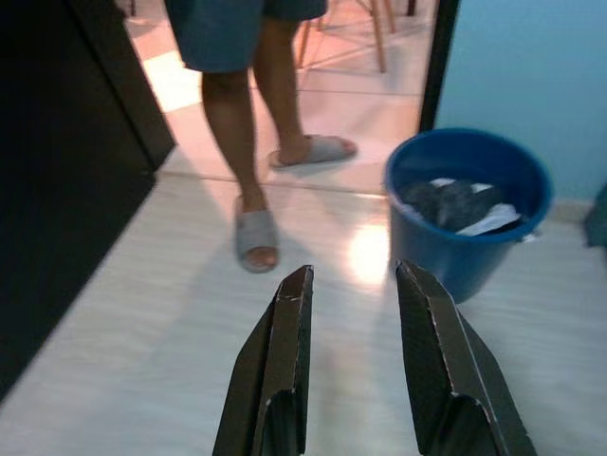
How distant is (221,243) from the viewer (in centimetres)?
97.7

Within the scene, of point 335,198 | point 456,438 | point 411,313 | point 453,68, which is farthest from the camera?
point 335,198

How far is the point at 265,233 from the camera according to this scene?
3.058 feet

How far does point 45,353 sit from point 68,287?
0.148 m

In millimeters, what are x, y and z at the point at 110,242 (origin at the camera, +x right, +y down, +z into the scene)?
(-510, 39, 997)

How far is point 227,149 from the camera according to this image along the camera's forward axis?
861mm

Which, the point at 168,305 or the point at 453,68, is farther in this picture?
the point at 168,305

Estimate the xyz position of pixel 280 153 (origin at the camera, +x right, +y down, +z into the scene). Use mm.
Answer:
(-80, -216, 1130)

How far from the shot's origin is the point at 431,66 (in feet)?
2.496

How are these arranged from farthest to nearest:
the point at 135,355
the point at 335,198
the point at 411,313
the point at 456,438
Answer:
1. the point at 335,198
2. the point at 135,355
3. the point at 411,313
4. the point at 456,438

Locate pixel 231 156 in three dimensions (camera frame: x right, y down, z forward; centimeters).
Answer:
(-17.1, -16.1, 87.4)

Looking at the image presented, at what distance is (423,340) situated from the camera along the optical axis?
0.081m

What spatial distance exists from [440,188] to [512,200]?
14.5 centimetres

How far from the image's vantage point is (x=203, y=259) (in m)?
0.948

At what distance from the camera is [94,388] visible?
2.620 feet

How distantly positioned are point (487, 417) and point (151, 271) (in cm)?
96.9

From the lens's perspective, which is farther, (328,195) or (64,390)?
(328,195)

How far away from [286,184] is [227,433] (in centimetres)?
101.8

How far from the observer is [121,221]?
102.7cm

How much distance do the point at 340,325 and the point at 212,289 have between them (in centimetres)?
31.1

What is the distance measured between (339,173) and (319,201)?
0.123m

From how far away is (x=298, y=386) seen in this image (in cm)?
7.1
